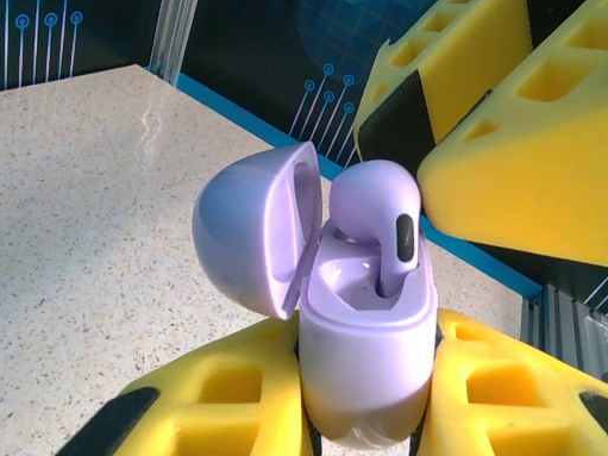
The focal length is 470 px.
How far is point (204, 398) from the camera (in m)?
0.066
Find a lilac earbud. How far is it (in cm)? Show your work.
Pixel: (375, 199)
Edge pixels: (351, 167), (416, 264)
Size in pixels = √((416 - 351)² + (264 - 167)²) = 117 px
True size ≈ 2.0 cm
Depth = focal length · true size / size in pixels = 470 · 2.0 / 117 = 8.0 cm
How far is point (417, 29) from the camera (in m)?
0.124
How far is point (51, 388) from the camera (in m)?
0.324
